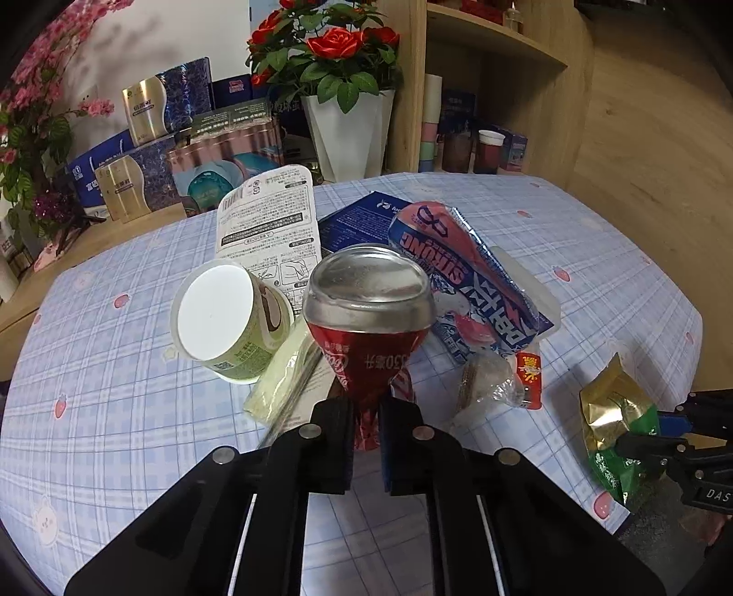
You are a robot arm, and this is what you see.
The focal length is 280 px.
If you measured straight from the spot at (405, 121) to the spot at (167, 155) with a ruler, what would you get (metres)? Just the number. 0.431
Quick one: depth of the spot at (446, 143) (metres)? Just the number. 0.562
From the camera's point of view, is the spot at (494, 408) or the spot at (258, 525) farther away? spot at (494, 408)
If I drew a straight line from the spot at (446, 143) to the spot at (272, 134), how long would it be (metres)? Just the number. 0.400
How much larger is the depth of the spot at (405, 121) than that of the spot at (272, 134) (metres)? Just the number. 0.066
